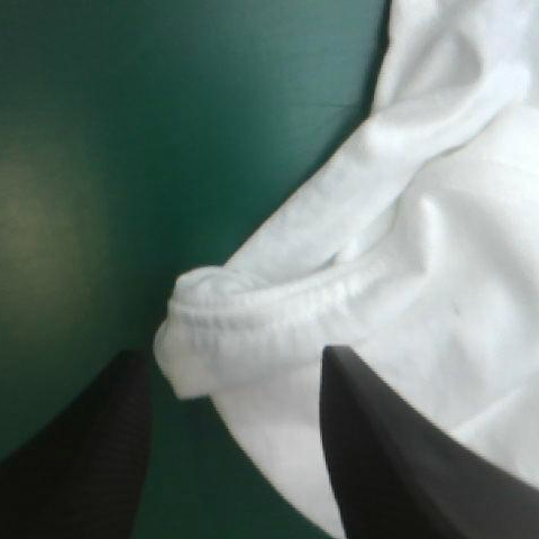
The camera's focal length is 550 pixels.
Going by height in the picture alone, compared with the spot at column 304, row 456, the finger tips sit higher.
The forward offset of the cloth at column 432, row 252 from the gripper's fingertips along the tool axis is 4.7 cm.
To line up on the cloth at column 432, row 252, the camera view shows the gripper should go up.
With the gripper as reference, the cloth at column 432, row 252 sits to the right.
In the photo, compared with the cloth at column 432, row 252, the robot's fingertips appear lower.
